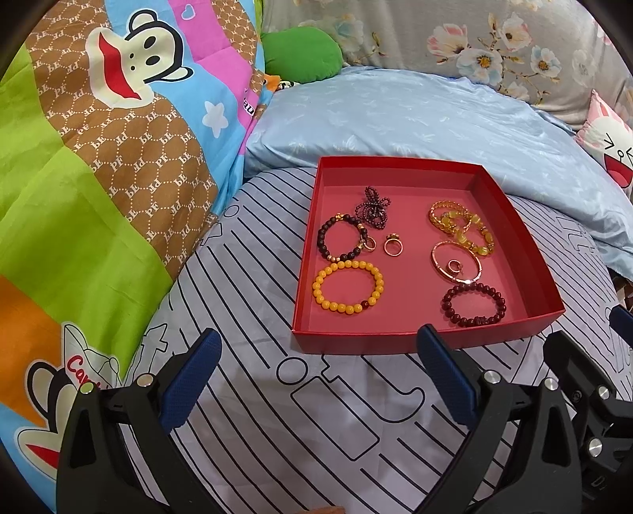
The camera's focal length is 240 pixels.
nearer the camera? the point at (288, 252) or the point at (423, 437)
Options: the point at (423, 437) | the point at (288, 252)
the point at (423, 437)
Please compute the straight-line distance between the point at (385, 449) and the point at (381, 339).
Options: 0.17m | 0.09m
0.09m
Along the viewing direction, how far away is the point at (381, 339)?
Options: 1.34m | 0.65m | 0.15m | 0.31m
0.15m
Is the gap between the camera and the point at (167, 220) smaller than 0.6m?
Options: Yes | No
Yes
